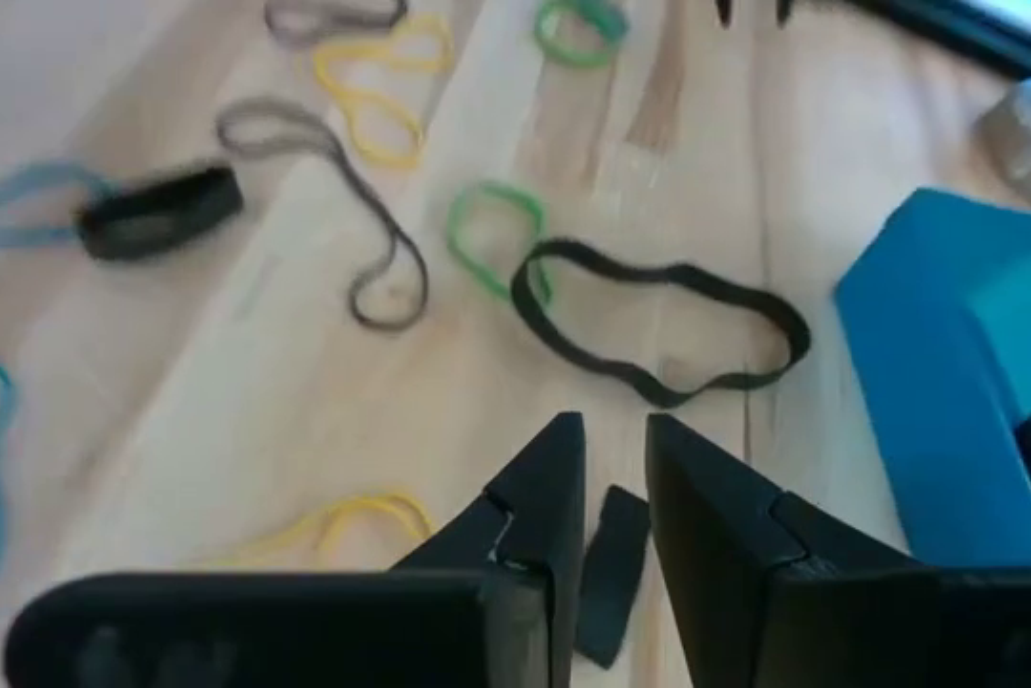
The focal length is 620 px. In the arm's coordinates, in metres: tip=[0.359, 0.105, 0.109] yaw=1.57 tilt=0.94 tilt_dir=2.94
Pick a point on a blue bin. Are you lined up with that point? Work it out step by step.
Blue bin: pixel (995, 333)
Spot straight below the gripper: (503, 580)
Offset right in the image: about 0.286 m
Offset up in the image: about 0.152 m
Image right, in the arm's axes = (cos(yaw), sin(yaw)) = (cos(1.57), sin(1.57)) = (0.001, 1.000)
Image up, in the arm's axes = (-sin(yaw), cos(yaw)) = (-1.000, 0.001)
Move = offset right * image right + offset up * image up = 0.286 * (0.001, 1.000) + 0.152 * (-1.000, 0.001) = (-0.152, 0.286) m
New position = tip + move = (0.359, 0.105) + (-0.152, 0.286) = (0.207, 0.391) m
Length of the move = sqrt((-0.152)^2 + 0.286^2) = 0.324 m
Lined up (within 0.02 m)? 0.324 >= 0.02, so no
